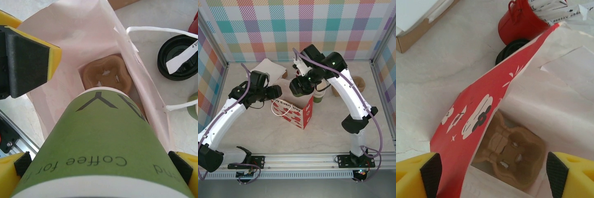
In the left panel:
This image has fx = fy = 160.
(1) How far is it from the green coffee cup at [102, 152] over to the spot at [21, 76]? A rough figure will do.
Solution: 12 cm
(2) Which is the more distant of the green coffee cup at [102, 152] and the spot at [129, 22]?
Solution: The spot at [129, 22]
(3) Which of these two is further from the camera: the spot at [130, 88], the spot at [25, 149]?
Solution: The spot at [25, 149]
(4) Estimate, in the real 3D scene, the distance from the spot at [109, 121] to the spot at [130, 88]. A rough figure will do.
Solution: 29 cm
(5) Check which of the spot at [21, 76] and the spot at [156, 158] is farther from the camera.
Solution: The spot at [21, 76]
(6) How far into the scene is the spot at [109, 121], counting from the camera? A rough figure will do.
Solution: 8 cm
